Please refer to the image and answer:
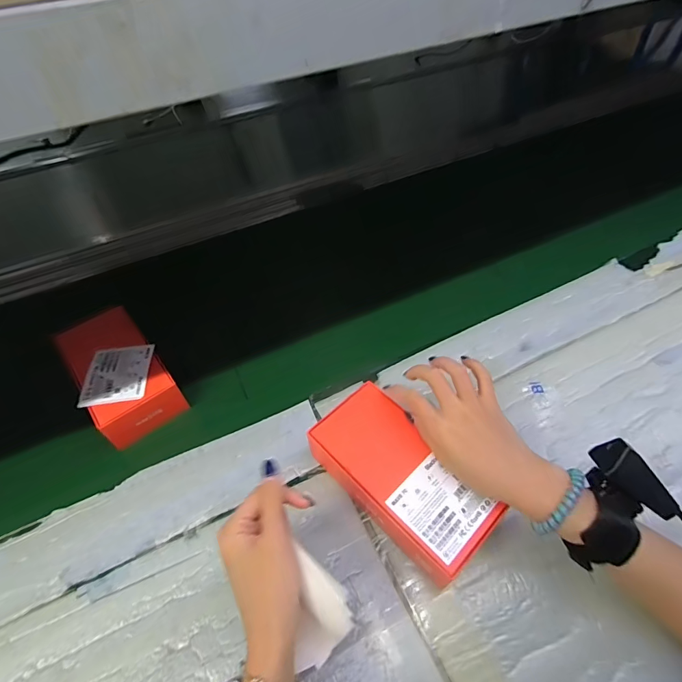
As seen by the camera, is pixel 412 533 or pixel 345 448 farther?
pixel 345 448

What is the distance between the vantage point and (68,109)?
0.212 metres

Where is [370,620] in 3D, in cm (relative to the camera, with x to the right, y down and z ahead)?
(2.6, 24.7, 35.4)

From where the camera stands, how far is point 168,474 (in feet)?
1.452

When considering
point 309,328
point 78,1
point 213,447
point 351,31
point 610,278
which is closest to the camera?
point 78,1

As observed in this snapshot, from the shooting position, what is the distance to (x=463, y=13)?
0.265 m

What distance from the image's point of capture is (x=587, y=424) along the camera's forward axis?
0.460 meters

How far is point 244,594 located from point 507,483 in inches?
8.66

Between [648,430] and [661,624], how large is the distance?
211 mm

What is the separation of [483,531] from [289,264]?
0.693m

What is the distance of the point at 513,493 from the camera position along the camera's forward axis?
1.082ft

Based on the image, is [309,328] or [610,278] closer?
[610,278]

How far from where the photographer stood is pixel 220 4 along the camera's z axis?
212mm

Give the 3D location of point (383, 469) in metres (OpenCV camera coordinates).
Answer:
(0.043, 0.130, 0.408)

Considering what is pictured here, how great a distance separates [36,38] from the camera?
7.47 inches

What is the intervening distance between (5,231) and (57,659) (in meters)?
1.191

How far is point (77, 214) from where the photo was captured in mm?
1228

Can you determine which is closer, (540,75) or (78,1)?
(78,1)

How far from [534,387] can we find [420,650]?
1.020 ft

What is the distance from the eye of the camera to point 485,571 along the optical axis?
375mm

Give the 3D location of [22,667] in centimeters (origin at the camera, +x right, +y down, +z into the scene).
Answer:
(-26.8, 27.5, 33.9)

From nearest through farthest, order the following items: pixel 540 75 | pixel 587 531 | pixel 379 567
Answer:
pixel 587 531
pixel 379 567
pixel 540 75

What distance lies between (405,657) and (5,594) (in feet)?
1.224
